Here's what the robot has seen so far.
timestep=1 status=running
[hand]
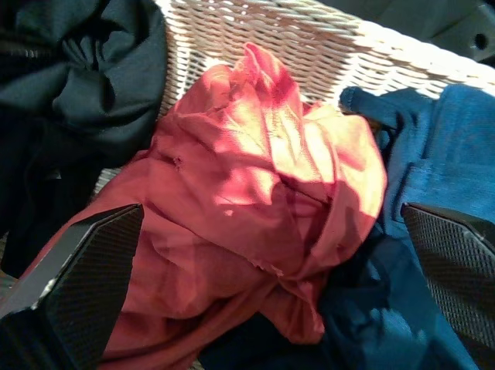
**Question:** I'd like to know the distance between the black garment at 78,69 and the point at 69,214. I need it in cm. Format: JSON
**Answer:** {"value_cm": 9.4}

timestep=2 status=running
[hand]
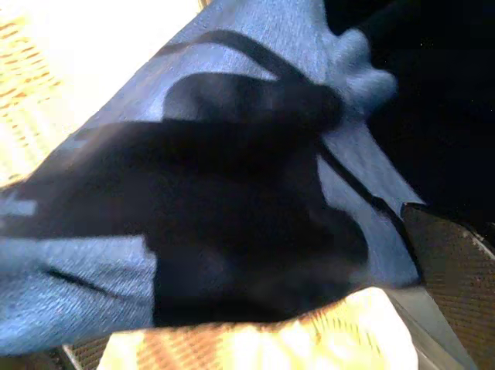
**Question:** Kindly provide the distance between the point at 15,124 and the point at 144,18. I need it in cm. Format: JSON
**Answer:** {"value_cm": 9.8}

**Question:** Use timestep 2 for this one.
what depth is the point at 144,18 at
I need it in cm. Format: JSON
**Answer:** {"value_cm": 16.9}

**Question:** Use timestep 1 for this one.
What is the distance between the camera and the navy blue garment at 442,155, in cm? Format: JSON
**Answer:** {"value_cm": 14.9}

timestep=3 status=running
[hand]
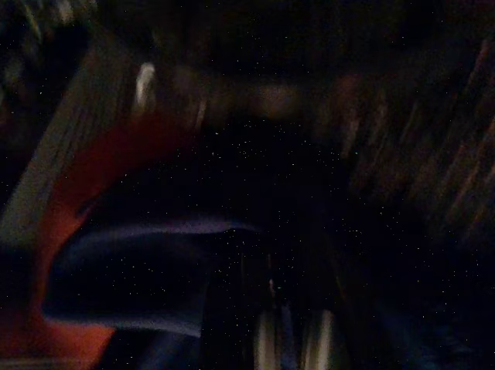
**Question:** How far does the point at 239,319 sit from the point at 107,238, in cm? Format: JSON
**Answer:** {"value_cm": 8.1}

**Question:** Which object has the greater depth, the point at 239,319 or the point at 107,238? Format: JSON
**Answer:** {"value": "point at 107,238"}

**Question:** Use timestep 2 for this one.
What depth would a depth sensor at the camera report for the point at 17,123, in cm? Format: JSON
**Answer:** {"value_cm": 17.6}

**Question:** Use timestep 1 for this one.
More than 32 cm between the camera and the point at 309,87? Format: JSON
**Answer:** {"value": false}

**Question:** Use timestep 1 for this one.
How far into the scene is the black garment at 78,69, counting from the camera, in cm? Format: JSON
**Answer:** {"value_cm": 19.4}

